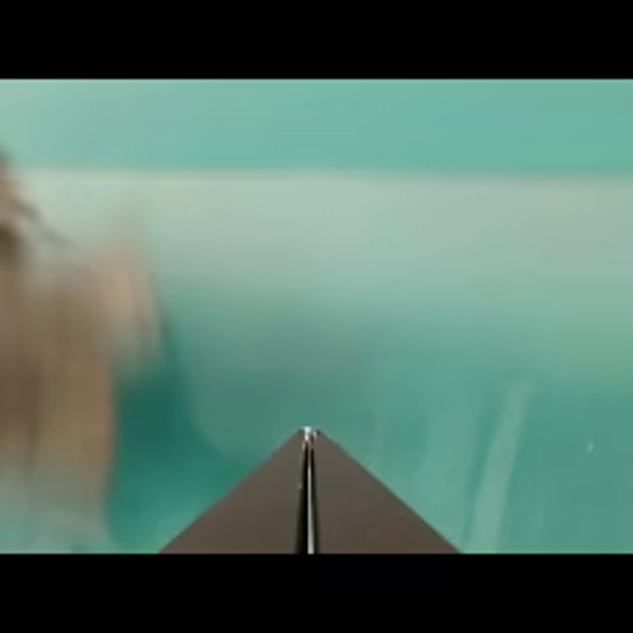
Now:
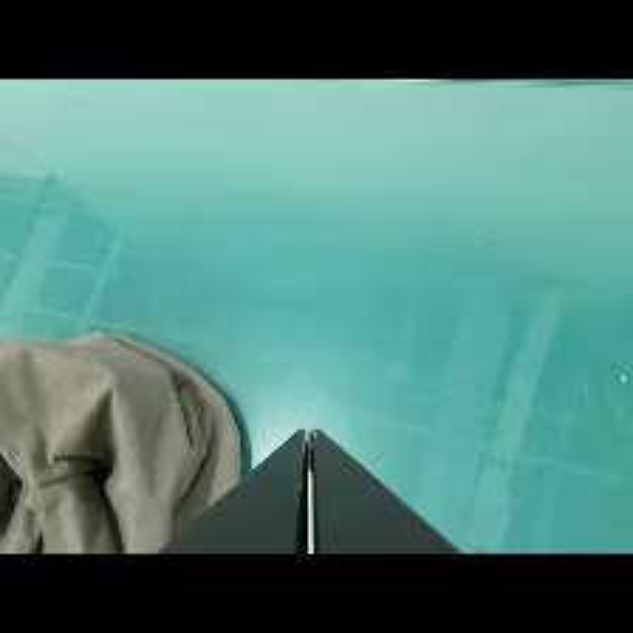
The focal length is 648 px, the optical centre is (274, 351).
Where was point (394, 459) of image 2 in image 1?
hidden
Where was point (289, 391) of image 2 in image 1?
hidden
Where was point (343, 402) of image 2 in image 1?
hidden
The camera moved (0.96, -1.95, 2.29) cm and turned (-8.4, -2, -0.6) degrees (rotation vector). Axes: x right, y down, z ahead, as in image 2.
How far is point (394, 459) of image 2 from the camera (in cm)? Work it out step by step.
Match in image 1: hidden, so can't triangulate
Estimated depth ~ 51.5 cm
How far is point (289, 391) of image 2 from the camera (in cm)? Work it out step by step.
Match in image 1: hidden, so can't triangulate
Estimated depth ~ 56.0 cm
